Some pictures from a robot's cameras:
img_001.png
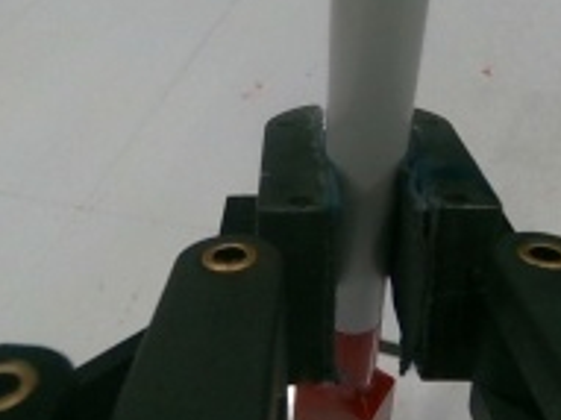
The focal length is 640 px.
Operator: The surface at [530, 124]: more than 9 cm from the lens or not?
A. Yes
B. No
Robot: A. Yes
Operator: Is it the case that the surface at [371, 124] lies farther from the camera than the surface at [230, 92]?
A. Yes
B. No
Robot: B. No
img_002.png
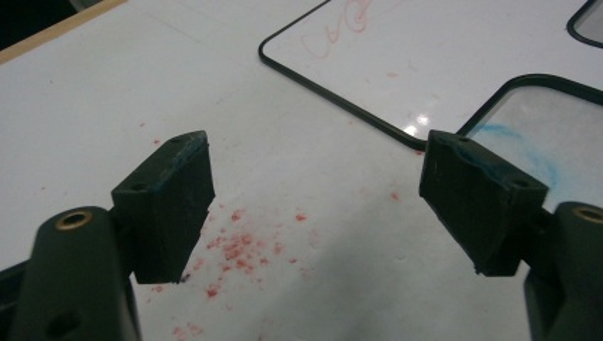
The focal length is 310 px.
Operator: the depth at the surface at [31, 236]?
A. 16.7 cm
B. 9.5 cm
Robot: A. 16.7 cm
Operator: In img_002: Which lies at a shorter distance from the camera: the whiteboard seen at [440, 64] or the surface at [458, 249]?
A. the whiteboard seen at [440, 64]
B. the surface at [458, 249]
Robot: B. the surface at [458, 249]
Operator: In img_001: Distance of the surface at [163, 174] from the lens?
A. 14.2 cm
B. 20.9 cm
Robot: B. 20.9 cm
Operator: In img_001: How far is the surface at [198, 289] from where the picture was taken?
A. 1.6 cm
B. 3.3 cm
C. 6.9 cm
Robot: C. 6.9 cm
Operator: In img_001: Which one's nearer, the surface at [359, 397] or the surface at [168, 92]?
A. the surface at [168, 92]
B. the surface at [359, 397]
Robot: B. the surface at [359, 397]
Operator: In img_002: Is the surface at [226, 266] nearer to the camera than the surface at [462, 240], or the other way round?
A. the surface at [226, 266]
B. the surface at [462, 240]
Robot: B. the surface at [462, 240]
